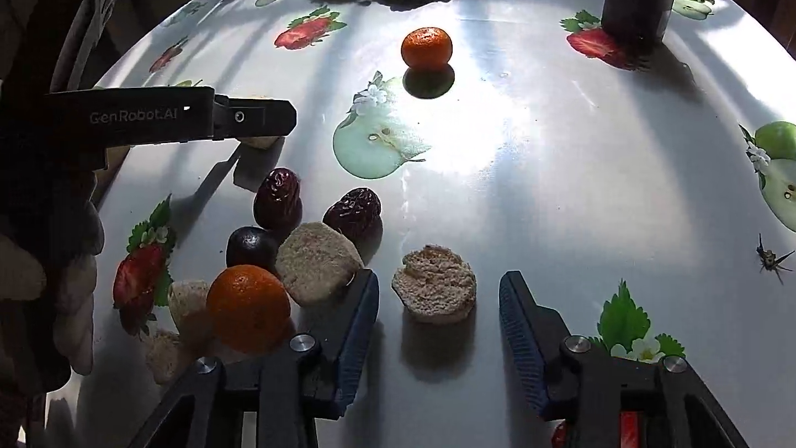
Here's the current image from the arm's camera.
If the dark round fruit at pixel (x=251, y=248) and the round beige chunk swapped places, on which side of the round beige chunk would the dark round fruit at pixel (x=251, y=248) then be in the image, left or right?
Right.
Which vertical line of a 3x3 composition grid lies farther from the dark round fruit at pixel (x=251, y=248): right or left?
Right.
